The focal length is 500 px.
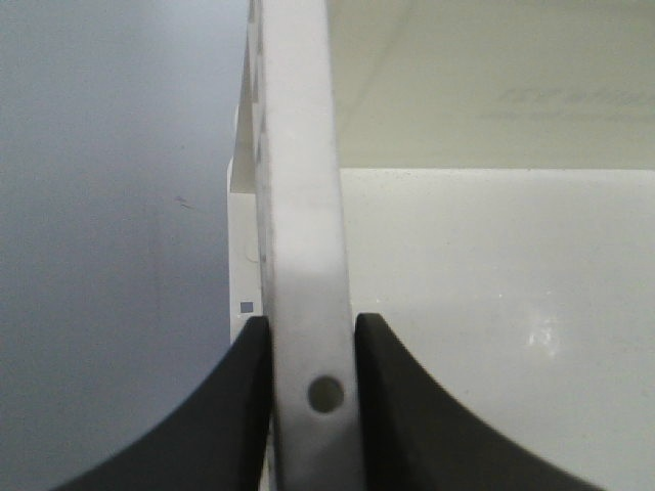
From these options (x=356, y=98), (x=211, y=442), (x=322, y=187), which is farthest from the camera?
(x=356, y=98)

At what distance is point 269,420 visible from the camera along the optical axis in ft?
0.306

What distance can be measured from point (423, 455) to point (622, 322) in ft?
1.129

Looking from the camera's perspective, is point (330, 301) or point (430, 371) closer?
point (330, 301)

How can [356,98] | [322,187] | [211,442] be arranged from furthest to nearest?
1. [356,98]
2. [322,187]
3. [211,442]

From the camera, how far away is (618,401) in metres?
0.330

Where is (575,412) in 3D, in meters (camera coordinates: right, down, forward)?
(0.165, 0.120, 0.323)

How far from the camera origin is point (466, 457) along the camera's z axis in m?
0.066

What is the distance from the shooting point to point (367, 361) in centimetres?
9.8

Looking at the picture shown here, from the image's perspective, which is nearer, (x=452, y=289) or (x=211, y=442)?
(x=211, y=442)

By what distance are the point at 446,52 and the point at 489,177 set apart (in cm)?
16.1

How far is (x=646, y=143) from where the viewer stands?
0.343 metres

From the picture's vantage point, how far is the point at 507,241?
1.139 ft

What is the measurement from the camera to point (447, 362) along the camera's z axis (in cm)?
31.4

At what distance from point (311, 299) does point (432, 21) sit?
14.3 cm

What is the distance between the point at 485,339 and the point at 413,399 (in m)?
0.264

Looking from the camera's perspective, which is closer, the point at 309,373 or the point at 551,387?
the point at 309,373

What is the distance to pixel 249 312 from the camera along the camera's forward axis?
0.325 m

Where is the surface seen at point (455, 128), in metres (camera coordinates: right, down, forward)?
(0.084, -0.057, 0.302)

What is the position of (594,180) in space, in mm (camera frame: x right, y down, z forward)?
(205, -31, 375)

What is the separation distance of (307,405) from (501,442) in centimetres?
3.4

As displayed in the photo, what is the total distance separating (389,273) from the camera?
0.323 meters

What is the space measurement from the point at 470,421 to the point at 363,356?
0.094ft
